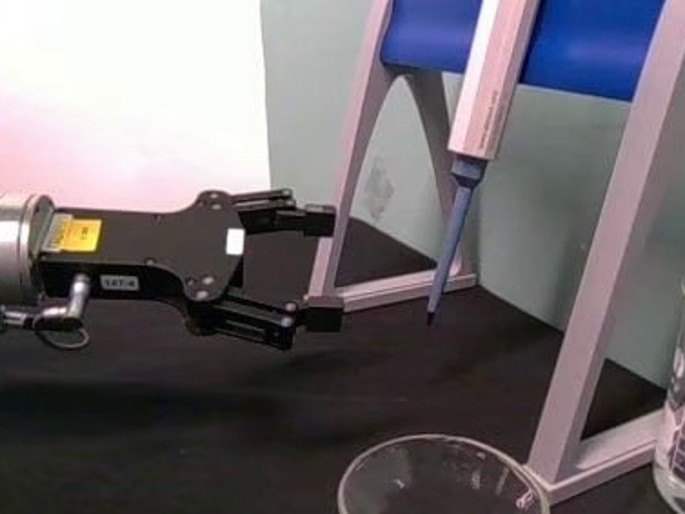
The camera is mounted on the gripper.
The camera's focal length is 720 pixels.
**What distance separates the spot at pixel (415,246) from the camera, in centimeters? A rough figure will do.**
77cm

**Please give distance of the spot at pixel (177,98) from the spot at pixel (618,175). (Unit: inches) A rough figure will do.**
33in

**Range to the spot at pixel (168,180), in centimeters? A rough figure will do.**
110cm

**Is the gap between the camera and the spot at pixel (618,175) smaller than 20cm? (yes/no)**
no

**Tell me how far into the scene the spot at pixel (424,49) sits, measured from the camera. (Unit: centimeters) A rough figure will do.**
50cm

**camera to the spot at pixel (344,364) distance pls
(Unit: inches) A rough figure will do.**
20in

